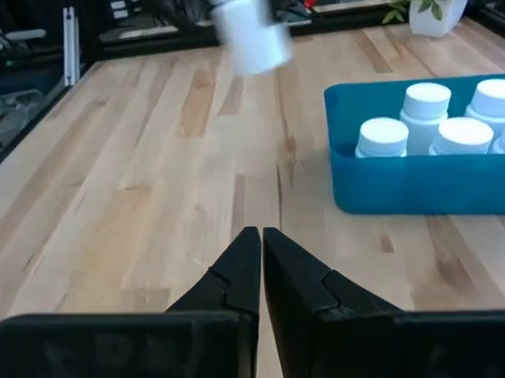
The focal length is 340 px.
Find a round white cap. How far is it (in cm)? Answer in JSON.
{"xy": [382, 138], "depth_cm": 26.3}
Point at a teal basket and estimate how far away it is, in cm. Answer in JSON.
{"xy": [458, 184], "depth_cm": 26.0}
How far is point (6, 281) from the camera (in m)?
0.302
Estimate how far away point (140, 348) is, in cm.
3.5
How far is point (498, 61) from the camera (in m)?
0.478
